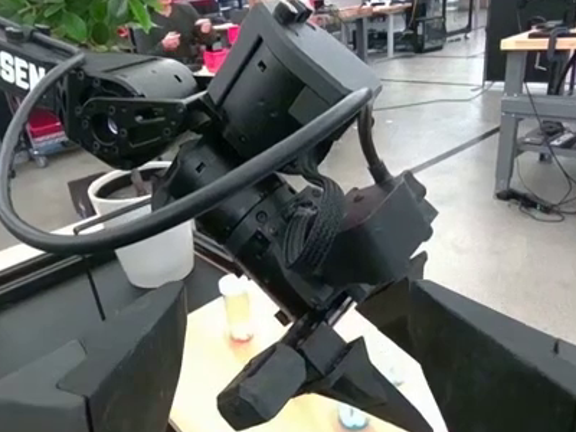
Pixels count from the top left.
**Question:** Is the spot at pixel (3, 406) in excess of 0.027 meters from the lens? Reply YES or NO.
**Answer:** YES

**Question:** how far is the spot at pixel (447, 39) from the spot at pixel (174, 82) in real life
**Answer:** 6.36 meters

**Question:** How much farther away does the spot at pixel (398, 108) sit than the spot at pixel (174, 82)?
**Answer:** 4.11 meters

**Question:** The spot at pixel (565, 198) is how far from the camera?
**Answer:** 2.46 meters

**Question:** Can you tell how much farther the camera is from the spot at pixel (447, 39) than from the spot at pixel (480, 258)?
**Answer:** 3.79 meters

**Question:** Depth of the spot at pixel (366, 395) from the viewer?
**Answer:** 0.26 meters

